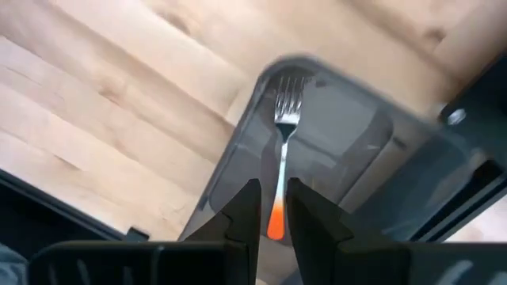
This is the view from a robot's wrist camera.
<question>vertical gripper-frame offset to the orange-handled fork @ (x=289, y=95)?</question>
<answer>In the wrist camera image, the vertical offset of the orange-handled fork from the gripper's pointing line is 1.7 cm up.</answer>
<question>Estimate how far the orange-handled fork sits to the left or right of the gripper tips.</question>
<answer>The horizontal offset in the image from the tool tip to the orange-handled fork is 2.2 cm right.</answer>
<question>How far in front of the tool tip does the orange-handled fork sit along the approach axis, ignoring sideways offset?</question>
<answer>For the fingertips to be even with the orange-handled fork, the arm must advance 12.9 cm.</answer>
